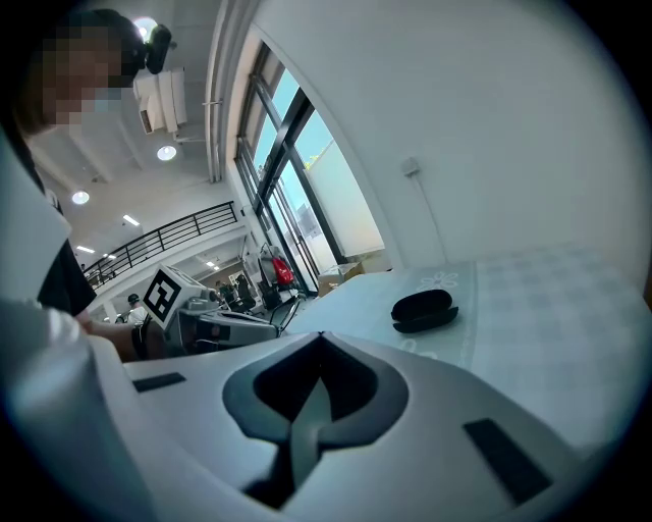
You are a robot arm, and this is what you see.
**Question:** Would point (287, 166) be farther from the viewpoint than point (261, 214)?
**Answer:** no

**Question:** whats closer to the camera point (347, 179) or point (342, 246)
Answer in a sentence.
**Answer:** It's point (347, 179).

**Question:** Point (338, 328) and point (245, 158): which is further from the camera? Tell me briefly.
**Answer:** Probably point (245, 158).

